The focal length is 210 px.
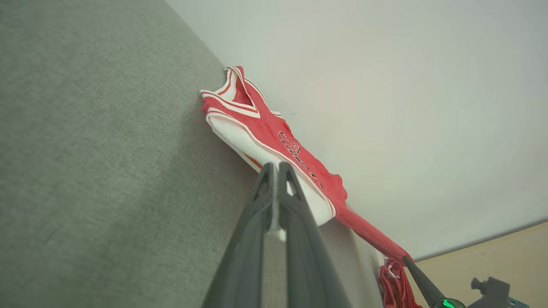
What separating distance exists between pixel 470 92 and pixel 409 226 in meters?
0.642

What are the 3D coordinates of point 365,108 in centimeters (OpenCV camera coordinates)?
(26.1, -15.9, 58.9)

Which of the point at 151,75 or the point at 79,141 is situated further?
the point at 151,75

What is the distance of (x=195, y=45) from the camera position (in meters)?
0.312

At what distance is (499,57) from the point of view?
48.9cm

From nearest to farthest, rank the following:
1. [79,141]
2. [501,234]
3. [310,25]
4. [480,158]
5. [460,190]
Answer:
[79,141] < [310,25] < [480,158] < [460,190] < [501,234]

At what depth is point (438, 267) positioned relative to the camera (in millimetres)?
976

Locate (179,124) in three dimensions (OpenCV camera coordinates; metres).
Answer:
(-0.091, -0.037, 0.197)

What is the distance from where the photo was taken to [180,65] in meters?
0.246

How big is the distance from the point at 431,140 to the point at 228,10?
0.699 meters

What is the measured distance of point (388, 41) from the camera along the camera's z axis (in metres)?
0.482

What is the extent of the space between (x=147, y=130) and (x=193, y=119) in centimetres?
5.8

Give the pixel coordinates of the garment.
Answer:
[265,128]

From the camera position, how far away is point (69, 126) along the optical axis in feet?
0.399

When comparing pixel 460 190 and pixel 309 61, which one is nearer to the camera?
pixel 309 61

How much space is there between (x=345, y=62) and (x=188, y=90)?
0.425m

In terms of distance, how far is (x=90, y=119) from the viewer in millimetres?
133

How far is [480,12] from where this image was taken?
43.0 cm
